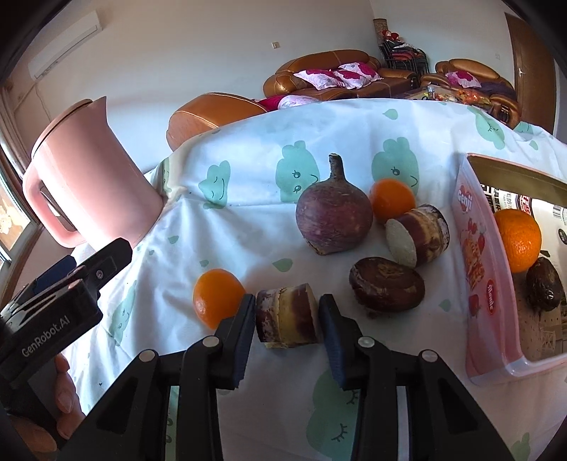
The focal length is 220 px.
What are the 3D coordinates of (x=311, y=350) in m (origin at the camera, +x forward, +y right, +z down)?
(0.111, 0.014, 0.059)

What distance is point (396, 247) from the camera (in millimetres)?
124

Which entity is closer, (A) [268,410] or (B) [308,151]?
(A) [268,410]

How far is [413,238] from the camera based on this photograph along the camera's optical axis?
105 millimetres

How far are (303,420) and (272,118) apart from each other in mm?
261

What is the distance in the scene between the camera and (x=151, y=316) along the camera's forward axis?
15.2 centimetres

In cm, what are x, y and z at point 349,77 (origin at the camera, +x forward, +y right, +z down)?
(182.7, 71.1, -186.0)

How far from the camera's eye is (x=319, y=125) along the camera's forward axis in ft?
0.606

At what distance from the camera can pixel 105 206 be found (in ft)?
0.670

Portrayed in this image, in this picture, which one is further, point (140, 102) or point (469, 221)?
point (140, 102)

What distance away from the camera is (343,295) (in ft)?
0.417

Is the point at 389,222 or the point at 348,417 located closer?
the point at 348,417

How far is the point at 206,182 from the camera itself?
9.34 inches

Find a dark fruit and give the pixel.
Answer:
(544, 284)

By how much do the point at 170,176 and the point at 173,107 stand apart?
2.052 meters

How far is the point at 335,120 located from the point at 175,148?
180.6 centimetres

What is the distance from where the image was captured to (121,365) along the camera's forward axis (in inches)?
4.86

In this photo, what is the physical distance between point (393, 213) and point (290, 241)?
0.261ft

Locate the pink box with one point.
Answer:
(477, 255)

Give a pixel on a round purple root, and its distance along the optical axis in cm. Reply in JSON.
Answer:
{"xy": [333, 220], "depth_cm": 12.3}
